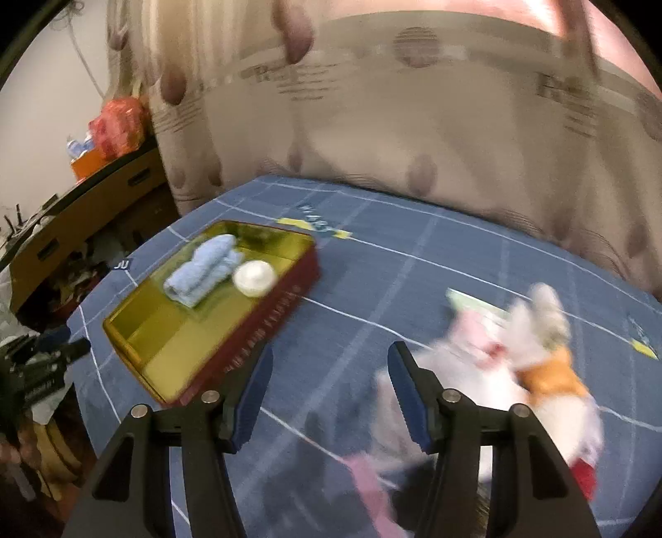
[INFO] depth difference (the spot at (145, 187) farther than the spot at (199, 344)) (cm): 44
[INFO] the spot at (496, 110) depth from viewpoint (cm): 25
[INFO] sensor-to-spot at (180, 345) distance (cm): 24
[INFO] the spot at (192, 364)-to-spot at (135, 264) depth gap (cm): 14
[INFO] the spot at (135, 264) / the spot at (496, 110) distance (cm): 65
